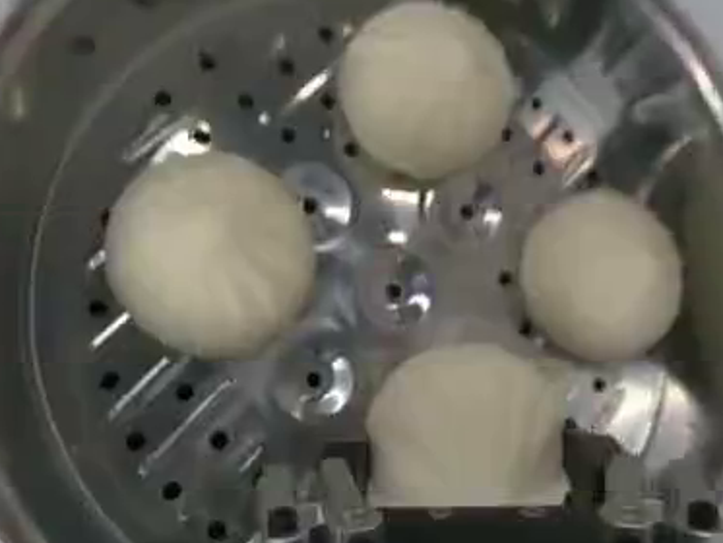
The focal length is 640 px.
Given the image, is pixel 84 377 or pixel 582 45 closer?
pixel 84 377

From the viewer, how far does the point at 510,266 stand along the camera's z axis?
0.292 m

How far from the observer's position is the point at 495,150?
301 millimetres

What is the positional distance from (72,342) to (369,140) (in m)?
0.138

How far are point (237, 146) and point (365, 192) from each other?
5.7 centimetres

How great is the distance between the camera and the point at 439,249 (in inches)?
11.35

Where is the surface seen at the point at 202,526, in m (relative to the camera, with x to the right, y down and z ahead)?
(-0.059, 0.096, 0.247)

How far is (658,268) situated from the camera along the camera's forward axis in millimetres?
257

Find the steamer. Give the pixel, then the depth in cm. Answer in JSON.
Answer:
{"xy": [10, 165], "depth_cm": 22.4}

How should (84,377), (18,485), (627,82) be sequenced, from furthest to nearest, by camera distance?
(627,82) > (84,377) > (18,485)

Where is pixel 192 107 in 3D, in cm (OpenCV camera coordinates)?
(-6.9, -6.8, 28.1)

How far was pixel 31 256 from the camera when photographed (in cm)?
25.0

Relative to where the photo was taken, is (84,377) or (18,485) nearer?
(18,485)

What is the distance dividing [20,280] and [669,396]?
259 mm

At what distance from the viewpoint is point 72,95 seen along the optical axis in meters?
0.255

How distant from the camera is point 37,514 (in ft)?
0.600

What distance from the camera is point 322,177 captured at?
0.937ft
